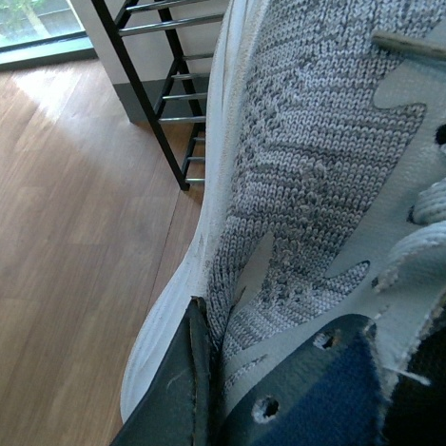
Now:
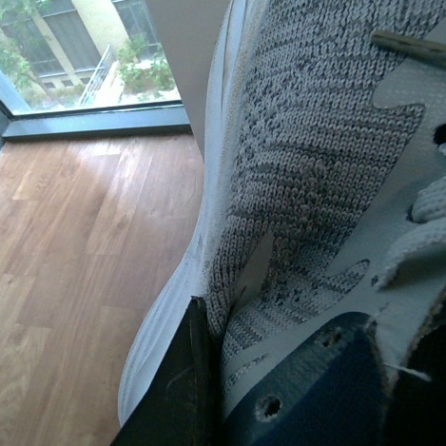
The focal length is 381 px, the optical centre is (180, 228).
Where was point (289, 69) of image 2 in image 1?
moved
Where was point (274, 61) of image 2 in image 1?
moved
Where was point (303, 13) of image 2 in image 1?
moved
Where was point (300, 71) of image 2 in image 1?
moved
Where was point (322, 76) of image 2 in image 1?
moved
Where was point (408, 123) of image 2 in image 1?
moved
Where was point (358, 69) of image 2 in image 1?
moved
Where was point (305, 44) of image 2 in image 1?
moved
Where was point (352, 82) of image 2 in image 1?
moved
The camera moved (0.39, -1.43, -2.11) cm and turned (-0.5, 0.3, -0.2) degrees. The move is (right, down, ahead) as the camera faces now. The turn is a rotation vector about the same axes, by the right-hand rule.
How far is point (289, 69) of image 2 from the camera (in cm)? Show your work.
Same point in image 1: it moved, so can't triangulate
Depth: about 8.7 cm
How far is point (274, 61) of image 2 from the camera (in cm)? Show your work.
Same point in image 1: it moved, so can't triangulate
Depth: about 9.1 cm
